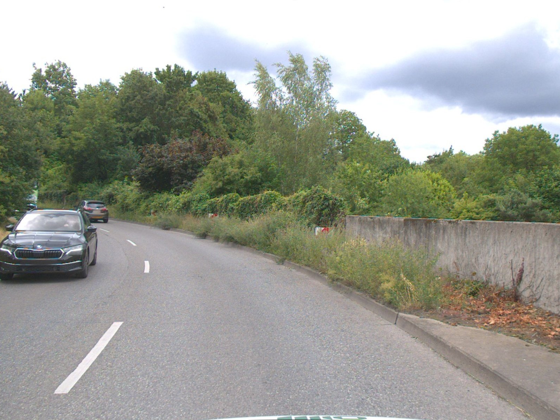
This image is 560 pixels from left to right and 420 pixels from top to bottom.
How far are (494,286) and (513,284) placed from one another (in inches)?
12.7

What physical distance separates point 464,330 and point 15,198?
2646cm

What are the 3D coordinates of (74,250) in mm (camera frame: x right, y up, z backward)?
(-4599, -850, -12760)

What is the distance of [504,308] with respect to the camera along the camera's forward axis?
7.14 m

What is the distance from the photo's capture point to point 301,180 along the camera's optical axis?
115 feet

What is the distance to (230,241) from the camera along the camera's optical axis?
76.4 ft

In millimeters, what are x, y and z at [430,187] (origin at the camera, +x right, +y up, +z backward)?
(10384, 1499, -38727)

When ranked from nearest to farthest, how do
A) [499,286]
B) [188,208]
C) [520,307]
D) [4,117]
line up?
[520,307]
[499,286]
[4,117]
[188,208]

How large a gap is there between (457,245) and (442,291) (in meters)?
2.29

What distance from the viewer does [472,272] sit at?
9169mm

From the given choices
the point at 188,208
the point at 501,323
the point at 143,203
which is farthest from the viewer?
the point at 143,203

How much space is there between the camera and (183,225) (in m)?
32.9

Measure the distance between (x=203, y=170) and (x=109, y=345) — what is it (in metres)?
33.1

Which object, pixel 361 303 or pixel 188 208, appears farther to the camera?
pixel 188 208

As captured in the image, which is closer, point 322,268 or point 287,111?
point 322,268

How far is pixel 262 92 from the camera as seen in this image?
123 ft

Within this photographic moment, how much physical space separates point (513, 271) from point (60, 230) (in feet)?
33.1

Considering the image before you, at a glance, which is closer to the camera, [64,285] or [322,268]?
[64,285]

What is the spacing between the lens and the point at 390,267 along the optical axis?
30.0 ft

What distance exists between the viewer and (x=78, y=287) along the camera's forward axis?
37.3 ft

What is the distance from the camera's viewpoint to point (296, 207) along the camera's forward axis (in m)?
19.1

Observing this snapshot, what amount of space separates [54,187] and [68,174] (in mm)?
4302

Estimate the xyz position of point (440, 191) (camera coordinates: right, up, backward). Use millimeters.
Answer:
(12502, 1376, -43862)
